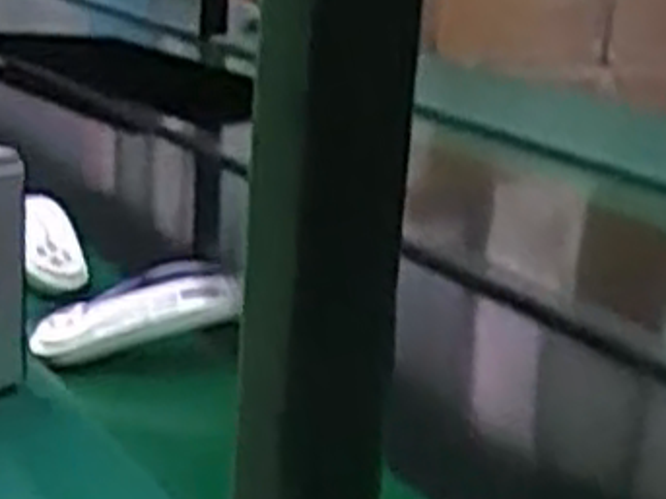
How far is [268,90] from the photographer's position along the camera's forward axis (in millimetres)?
490

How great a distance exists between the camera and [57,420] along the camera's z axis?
0.813 metres

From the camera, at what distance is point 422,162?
212.4 centimetres

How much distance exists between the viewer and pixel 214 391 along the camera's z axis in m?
0.909

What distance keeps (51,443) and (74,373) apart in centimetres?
9.1

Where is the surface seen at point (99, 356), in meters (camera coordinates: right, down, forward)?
(-0.152, 0.070, 0.888)

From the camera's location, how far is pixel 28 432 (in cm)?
79.8

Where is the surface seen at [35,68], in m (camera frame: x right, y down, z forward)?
(-0.437, -0.265, 2.001)

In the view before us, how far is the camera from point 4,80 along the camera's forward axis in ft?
6.830

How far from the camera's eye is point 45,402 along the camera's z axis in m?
0.818

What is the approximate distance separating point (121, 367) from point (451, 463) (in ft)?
2.767

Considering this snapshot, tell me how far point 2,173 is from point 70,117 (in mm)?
1229

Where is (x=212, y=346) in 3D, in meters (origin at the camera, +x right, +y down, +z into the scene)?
(-0.081, 0.065, 0.910)

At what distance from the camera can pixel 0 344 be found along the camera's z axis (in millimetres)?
800

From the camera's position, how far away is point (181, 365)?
90.6cm
